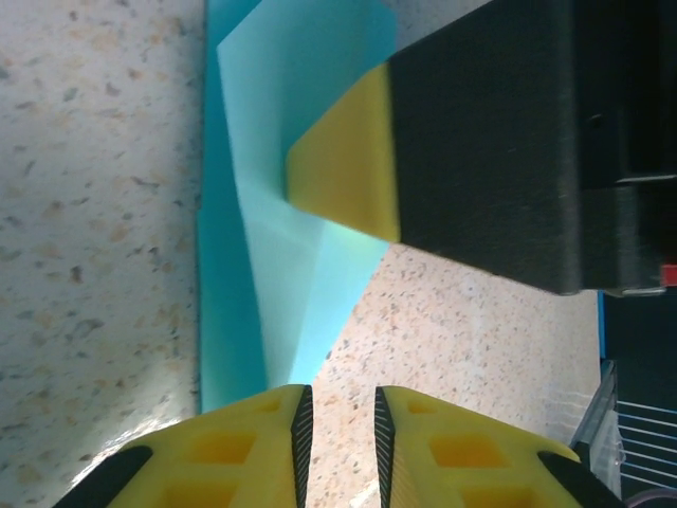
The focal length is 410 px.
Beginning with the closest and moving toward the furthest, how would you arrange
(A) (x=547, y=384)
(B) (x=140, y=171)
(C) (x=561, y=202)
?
(C) (x=561, y=202), (B) (x=140, y=171), (A) (x=547, y=384)

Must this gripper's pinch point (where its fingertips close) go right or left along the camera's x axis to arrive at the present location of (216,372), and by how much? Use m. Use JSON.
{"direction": "left", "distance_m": 0.035}

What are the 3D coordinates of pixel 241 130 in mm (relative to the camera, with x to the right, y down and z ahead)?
(-29, -36, 122)

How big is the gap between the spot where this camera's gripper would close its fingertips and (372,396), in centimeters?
8.0

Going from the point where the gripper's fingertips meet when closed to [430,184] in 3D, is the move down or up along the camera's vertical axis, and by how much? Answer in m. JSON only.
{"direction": "up", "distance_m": 0.047}

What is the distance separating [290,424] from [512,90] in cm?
7.1

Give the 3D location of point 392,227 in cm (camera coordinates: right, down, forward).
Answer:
(1.1, -0.5, 8.2)

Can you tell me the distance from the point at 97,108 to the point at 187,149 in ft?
0.07

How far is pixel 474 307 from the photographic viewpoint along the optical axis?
241mm

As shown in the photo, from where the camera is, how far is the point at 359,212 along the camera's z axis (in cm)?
8.8

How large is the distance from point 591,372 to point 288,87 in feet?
1.67

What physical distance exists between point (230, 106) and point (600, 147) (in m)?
0.09

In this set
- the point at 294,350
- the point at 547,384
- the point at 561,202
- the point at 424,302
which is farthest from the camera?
the point at 547,384

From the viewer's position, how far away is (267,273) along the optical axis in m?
0.13

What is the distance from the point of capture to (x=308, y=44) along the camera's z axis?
14.3 cm

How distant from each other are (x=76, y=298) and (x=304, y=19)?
0.11 meters

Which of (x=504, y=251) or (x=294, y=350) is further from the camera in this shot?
(x=294, y=350)

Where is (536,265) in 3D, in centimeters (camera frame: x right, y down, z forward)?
(3.7, 0.2, 7.6)

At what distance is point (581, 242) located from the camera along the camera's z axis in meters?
0.08

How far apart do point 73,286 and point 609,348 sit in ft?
2.13

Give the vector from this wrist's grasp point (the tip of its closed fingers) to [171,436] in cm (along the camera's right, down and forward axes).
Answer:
(-2.8, -0.5, -2.7)

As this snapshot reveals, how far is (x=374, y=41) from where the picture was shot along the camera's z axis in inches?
6.77

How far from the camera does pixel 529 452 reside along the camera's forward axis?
0.203ft

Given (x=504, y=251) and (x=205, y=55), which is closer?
(x=504, y=251)

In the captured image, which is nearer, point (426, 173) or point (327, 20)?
point (426, 173)

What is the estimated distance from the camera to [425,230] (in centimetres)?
8.1

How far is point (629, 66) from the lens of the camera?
7.7 cm
